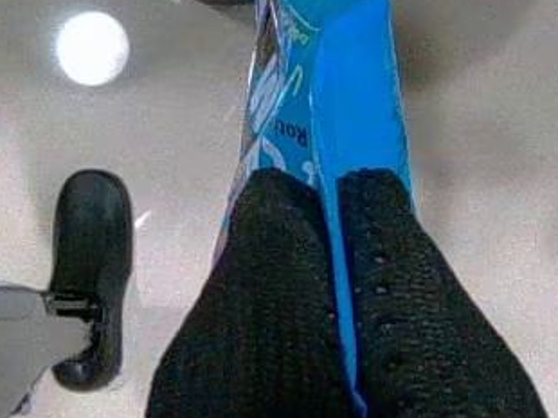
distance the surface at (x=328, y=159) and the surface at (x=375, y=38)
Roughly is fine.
26 mm
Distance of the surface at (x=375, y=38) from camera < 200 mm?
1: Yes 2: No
1
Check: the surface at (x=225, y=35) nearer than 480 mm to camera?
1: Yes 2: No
2
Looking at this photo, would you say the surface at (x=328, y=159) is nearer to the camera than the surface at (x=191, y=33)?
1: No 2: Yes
2
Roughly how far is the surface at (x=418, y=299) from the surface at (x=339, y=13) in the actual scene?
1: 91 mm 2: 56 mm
2
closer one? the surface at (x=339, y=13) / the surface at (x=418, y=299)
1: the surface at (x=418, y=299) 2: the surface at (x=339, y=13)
1
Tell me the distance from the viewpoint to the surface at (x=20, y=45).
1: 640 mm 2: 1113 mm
1
